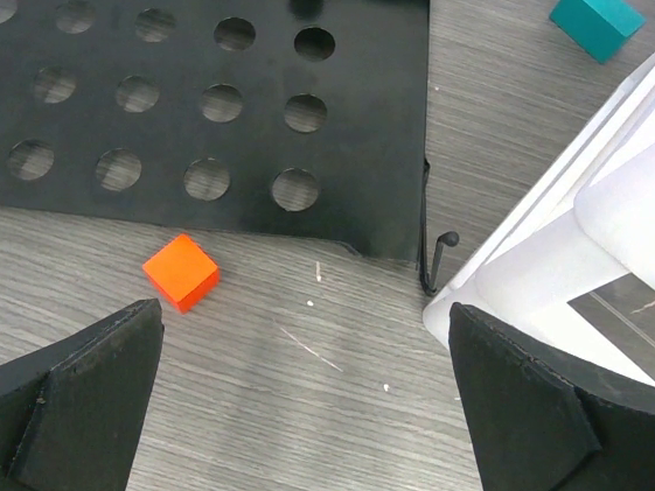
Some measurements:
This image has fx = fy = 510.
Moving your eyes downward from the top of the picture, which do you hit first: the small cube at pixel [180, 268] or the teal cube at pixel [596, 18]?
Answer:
The teal cube.
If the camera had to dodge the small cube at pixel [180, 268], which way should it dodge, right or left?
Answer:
Right.
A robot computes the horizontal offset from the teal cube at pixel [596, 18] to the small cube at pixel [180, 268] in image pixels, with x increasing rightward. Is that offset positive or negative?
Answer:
Negative.
